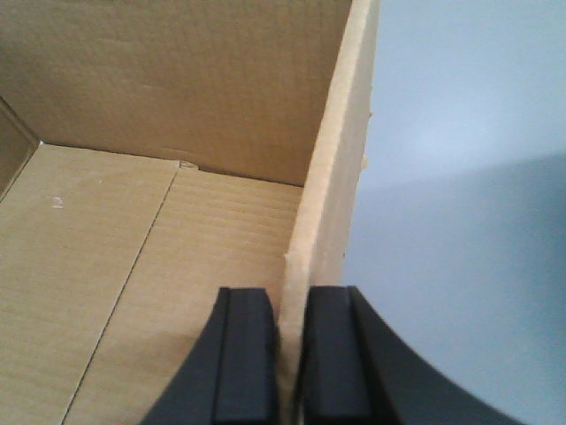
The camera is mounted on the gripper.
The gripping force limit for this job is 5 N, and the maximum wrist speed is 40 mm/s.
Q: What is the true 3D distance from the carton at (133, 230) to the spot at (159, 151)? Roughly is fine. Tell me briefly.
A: roughly 7 centimeters
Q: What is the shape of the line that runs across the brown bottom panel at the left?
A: A straight line
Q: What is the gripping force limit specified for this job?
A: The gripping force limit specified for this job is 5 N.
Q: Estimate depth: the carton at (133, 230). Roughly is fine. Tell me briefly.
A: Close to 34 centimeters.
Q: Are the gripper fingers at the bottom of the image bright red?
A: No, the gripper fingers at the bottom of the image are black.
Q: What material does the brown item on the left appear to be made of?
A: Corrugated cardboard
